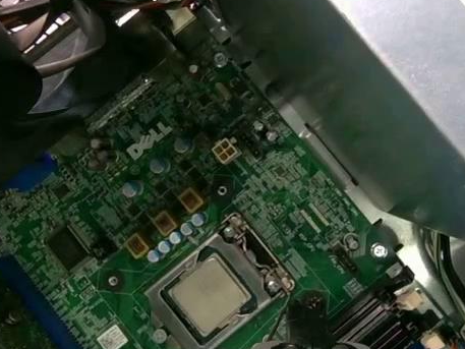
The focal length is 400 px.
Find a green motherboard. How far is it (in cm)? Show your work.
Position in the image: (184, 213)
Endpoints: (72, 333), (301, 141)
Span in pixels = √((301 - 72)² + (333 - 141)²) = 299 px
Real span ≈ 15.9 cm
Distance from the camera = focal length · real span / span in pixels = 400 · 15.9 / 299 = 21.3 cm
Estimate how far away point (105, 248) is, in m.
0.213
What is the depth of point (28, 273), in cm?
21.4
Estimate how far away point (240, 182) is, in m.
0.215
